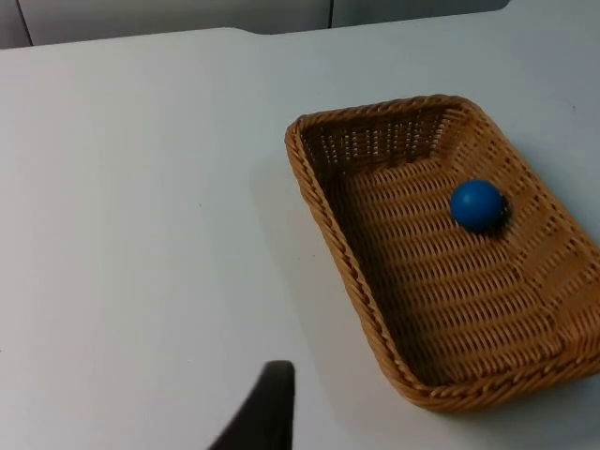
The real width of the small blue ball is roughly 46 millimetres.
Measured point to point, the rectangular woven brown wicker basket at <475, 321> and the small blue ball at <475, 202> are 105 millimetres apart.
